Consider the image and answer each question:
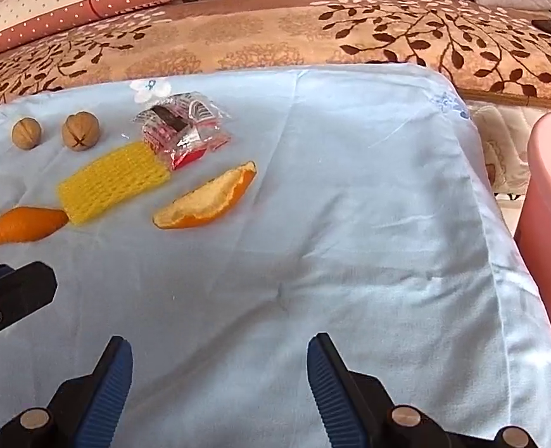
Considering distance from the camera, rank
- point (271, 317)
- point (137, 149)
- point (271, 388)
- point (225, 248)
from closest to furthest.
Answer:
point (271, 388)
point (271, 317)
point (225, 248)
point (137, 149)

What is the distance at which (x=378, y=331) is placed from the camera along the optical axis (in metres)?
0.17

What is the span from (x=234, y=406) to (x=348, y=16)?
19.19 inches

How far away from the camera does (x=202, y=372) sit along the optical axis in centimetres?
16.5

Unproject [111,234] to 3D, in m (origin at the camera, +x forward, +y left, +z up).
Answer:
(0.236, 0.105, -0.006)

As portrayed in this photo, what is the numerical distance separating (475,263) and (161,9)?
2.136 feet

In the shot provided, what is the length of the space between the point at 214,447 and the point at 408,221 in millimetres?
162

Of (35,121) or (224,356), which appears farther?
(35,121)

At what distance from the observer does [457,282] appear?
18.5 centimetres

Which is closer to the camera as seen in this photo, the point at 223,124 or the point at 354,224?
the point at 354,224

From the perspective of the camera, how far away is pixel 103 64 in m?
0.47

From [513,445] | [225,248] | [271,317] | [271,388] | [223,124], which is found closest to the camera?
[513,445]

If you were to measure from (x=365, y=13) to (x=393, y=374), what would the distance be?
1.558 ft

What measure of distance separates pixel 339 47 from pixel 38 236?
373 mm

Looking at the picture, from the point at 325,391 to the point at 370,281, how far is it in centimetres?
10.4

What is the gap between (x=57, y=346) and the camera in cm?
17.6

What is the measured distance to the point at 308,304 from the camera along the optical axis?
189 mm

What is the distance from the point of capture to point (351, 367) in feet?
0.53

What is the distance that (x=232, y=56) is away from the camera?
0.44 meters

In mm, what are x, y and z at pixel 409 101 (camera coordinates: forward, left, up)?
(306, -115, 103)

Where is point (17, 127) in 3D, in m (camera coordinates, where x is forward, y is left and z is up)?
(0.321, 0.254, 0.102)

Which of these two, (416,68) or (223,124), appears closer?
(223,124)

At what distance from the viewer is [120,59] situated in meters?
0.47
